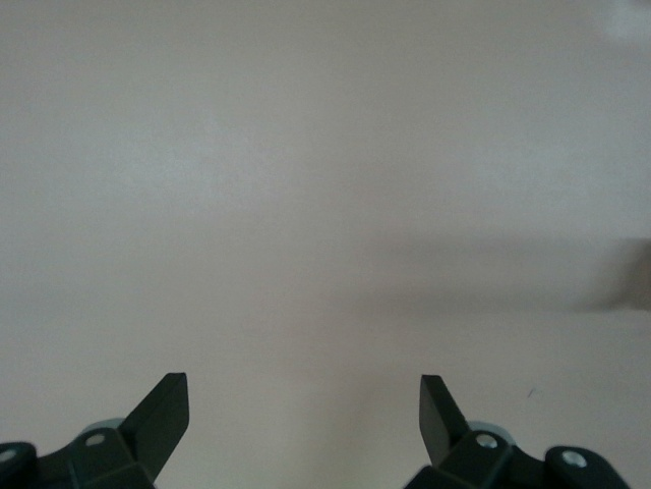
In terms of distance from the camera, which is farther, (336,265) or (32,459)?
(336,265)

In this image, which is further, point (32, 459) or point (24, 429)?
point (24, 429)

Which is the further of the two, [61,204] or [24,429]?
[24,429]

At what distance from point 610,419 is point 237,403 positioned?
642 mm

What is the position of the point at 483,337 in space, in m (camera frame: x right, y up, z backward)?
(0.258, -0.147, -0.653)

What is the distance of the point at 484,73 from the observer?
23.61 inches

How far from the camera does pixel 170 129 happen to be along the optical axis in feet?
1.964

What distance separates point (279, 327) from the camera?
25.29 inches

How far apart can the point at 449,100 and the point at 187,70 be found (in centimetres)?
39.9

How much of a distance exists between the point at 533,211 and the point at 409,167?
213 mm

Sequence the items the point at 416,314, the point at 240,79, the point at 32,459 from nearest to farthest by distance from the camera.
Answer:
the point at 32,459 → the point at 240,79 → the point at 416,314

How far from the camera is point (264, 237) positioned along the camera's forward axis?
2.044 feet

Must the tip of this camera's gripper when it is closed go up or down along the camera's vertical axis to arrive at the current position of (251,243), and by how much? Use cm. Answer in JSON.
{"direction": "up", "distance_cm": 7.0}

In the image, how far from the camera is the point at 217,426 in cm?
66.1

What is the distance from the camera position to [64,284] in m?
0.625

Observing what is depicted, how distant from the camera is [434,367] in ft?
2.157

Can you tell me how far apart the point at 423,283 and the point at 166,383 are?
1.760 ft

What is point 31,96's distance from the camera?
588mm

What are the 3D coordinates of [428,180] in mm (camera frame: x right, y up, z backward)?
(157, 107, -618)

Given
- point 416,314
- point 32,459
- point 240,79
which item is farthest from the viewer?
point 416,314

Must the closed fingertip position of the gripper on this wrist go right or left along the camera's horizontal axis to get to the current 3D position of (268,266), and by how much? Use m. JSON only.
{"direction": "left", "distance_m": 0.086}

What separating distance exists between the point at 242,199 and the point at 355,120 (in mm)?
212

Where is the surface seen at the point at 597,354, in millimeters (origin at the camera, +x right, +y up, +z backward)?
(455, -178, -661)

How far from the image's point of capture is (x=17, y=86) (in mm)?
586

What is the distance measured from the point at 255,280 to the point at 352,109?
1.004ft

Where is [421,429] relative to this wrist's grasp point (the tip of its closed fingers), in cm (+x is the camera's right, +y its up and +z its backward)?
(4.9, -1.3, 0.0)

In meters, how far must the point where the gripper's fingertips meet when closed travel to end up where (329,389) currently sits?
0.523
